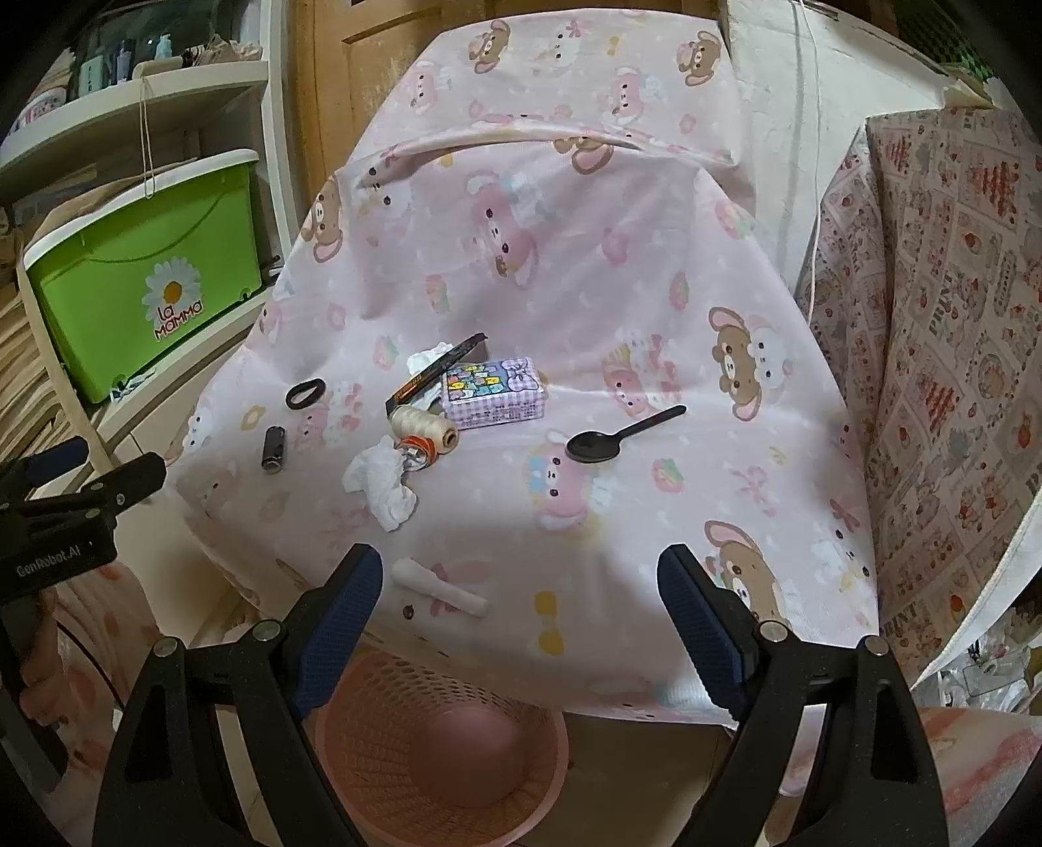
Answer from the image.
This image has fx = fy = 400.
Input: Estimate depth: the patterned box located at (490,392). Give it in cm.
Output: Close to 28.4 cm.
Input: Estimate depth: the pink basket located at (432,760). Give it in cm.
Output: Close to 42.0 cm.
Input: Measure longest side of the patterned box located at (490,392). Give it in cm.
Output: 7.3 cm, roughly.
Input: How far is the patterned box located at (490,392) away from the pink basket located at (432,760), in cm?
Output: Looks like 51.5 cm.
